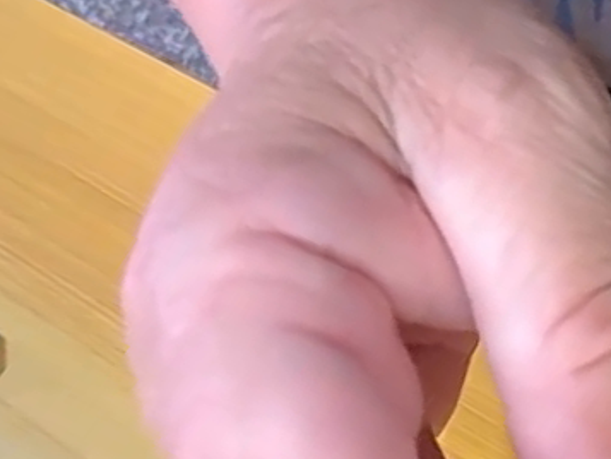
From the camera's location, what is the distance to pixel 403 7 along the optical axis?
11.7 cm

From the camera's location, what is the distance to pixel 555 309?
9.2 cm

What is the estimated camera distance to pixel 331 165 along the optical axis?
0.337ft

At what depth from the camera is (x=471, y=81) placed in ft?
0.353

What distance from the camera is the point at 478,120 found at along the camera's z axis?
0.105 meters

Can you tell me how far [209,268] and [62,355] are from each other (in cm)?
14.1

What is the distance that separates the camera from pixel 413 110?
108 mm

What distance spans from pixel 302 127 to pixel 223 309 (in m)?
0.025

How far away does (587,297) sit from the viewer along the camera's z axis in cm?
9.2

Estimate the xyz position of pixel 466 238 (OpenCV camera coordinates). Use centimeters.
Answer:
(1.7, 0.1, 10.1)

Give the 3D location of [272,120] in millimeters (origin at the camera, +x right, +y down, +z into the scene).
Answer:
(-3, -12, 107)

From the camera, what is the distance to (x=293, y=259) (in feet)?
0.311

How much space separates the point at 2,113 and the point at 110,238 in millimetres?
57

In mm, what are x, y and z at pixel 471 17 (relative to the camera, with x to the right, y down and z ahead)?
(20, -26, 115)

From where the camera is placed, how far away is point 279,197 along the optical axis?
0.322ft
